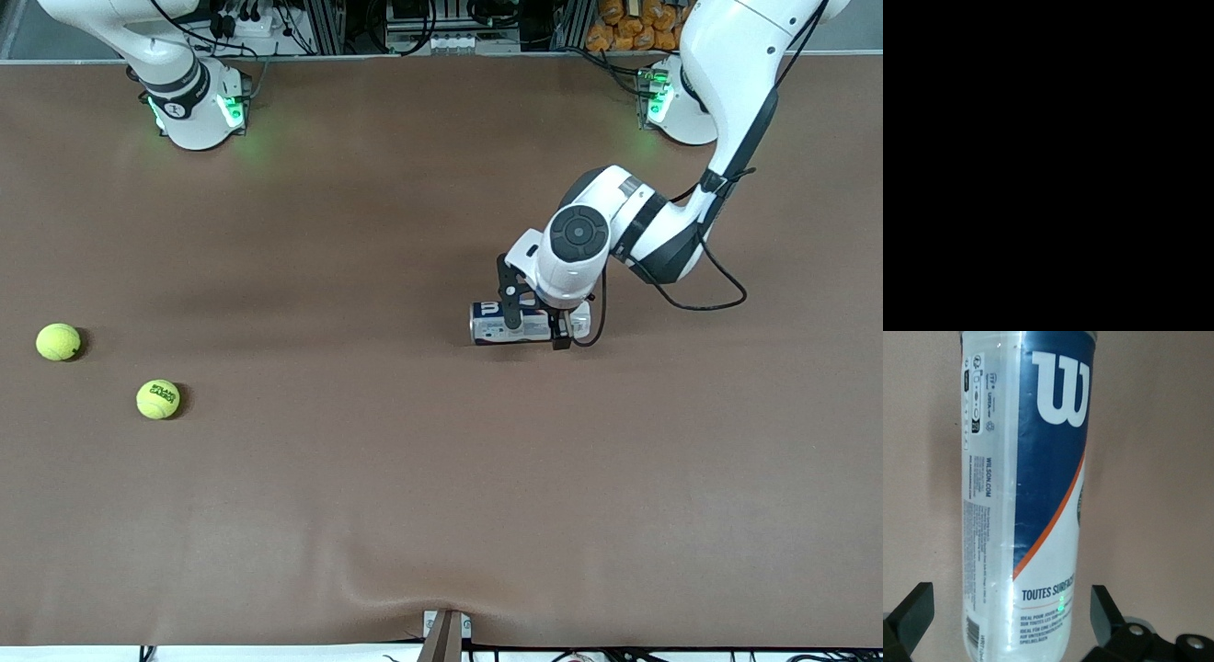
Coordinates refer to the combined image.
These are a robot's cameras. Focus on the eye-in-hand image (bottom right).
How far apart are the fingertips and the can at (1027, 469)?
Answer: The can at (1027, 469) is 3.4 inches away.
